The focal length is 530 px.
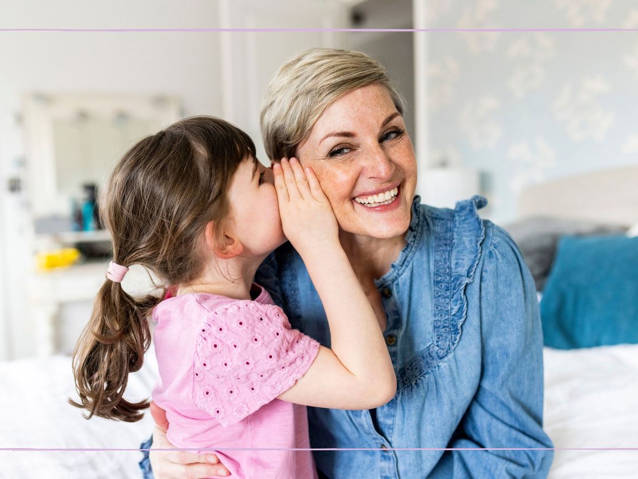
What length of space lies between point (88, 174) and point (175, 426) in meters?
1.41

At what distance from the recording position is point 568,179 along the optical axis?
6.83 ft

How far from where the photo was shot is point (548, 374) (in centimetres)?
127

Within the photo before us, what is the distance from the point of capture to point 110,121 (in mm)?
1800

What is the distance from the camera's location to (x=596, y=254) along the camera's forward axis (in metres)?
1.49

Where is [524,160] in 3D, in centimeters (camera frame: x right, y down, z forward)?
(83, -32, 218)

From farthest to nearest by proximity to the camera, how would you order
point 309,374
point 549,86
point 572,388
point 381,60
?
point 549,86, point 572,388, point 381,60, point 309,374

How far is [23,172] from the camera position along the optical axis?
1340mm

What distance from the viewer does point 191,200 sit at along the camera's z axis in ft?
2.03

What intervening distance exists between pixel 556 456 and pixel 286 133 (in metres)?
0.70

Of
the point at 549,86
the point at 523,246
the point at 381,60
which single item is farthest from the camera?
the point at 549,86

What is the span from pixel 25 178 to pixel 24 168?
46 mm

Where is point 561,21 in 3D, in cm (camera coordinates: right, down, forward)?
(90, -81, 200)

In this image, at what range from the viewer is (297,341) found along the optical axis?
612 millimetres

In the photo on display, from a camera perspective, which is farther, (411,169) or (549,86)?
(549,86)

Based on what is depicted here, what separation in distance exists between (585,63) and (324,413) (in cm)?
177

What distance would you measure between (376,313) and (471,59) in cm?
183

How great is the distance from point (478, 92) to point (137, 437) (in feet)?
6.52

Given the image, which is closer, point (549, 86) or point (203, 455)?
point (203, 455)

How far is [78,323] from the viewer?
1163mm

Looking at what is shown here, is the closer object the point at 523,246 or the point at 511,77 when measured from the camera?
the point at 523,246

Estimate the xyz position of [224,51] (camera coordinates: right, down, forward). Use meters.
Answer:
(-0.18, -0.35, 1.00)

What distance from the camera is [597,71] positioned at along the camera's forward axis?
193 centimetres
